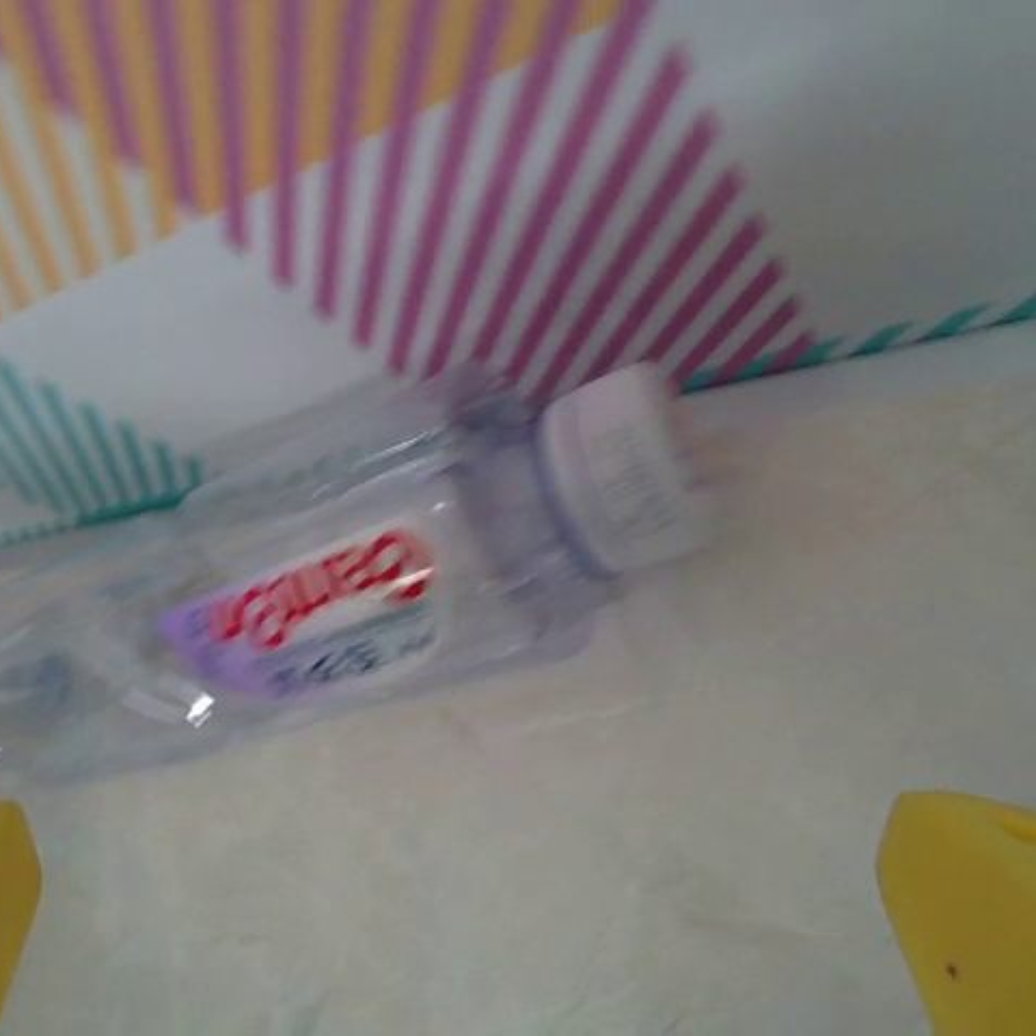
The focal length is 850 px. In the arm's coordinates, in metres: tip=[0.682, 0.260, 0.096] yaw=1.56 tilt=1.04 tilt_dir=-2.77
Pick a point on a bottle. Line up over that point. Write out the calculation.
Bottle: at (396, 540)
Going straight down, the gripper lands at: (672, 876)
Error right in the image ≈ -0.019 m
Error up in the image ≈ 0.047 m
Image right, in the arm's axes = (cos(yaw), sin(yaw)) = (cos(1.56), sin(1.56)) = (0.011, 1.000)
Image up, in the arm's axes = (-sin(yaw), cos(yaw)) = (-1.000, 0.011)
Move = error right × image right + error up × image up = -0.019 × (0.011, 1.000) + 0.047 × (-1.000, 0.011) = (-0.047, -0.018) m
Target = tip + move = (0.682, 0.260) + (-0.047, -0.018) = (0.635, 0.242) m
Distance to move = √((-0.047)² + (-0.018)²) = 0.050 m
Lined up before the move (within 0.02 m)? 0.050 ≥ 0.02, so no
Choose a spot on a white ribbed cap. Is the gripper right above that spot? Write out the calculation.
White ribbed cap: at (620, 475)
Going straight down, the gripper lands at: (672, 876)
Error right in the image ≈ 0.014 m, after correcting for the viewing angle (in raw pixels, the point is left of the landing spot)
Error up in the image ≈ 0.055 m
Image right, in the arm's axes = (cos(yaw), sin(yaw)) = (cos(1.56), sin(1.56)) = (0.011, 1.000)
Image up, in the arm's axes = (-sin(yaw), cos(yaw)) = (-1.000, 0.011)
Move = error right × image right + error up × image up = 0.014 × (0.011, 1.000) + 0.055 × (-1.000, 0.011) = (-0.055, 0.015) m
Target = tip + move = (0.682, 0.260) + (-0.055, 0.015) = (0.627, 0.275) m
Distance to move = √((-0.055)² + 0.015²) = 0.057 m
Lined up (within 0.02 m)? 0.057 ≥ 0.02, so no
